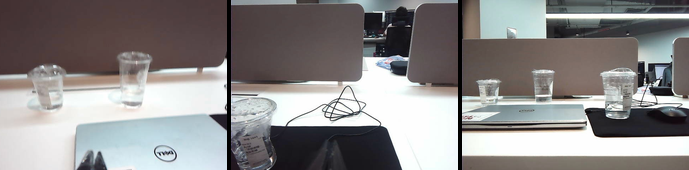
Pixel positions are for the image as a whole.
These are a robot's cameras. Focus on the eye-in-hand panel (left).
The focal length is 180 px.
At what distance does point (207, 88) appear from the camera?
653mm

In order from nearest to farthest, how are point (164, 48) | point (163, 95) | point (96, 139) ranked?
point (96, 139) → point (163, 95) → point (164, 48)

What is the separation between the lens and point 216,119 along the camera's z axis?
0.465 m

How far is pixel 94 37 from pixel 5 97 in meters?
0.366

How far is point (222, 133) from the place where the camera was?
0.390 metres

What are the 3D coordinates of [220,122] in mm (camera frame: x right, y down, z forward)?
(262, 93, 448)

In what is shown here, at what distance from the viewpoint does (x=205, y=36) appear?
747 mm

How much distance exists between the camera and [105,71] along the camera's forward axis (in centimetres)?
75.2

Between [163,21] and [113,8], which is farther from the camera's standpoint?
[163,21]

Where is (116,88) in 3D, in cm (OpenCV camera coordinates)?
(0.9, 1.2, 64.5)

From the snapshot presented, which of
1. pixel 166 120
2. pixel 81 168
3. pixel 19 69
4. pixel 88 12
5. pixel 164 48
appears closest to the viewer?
pixel 81 168

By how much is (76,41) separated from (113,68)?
0.179 m

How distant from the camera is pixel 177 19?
27.57 inches

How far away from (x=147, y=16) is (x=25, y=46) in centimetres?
46.1

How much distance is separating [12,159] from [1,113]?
0.639ft

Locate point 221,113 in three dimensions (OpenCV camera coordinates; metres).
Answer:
(0.297, 0.077, 0.500)

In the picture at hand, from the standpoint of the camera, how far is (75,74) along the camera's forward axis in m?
0.770

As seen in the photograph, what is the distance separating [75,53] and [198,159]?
0.543 m

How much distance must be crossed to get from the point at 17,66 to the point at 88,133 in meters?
0.470

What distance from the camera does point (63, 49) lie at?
68.6 centimetres

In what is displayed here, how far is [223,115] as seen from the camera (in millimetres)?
483

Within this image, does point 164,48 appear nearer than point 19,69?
No

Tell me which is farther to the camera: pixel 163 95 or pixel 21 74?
pixel 21 74
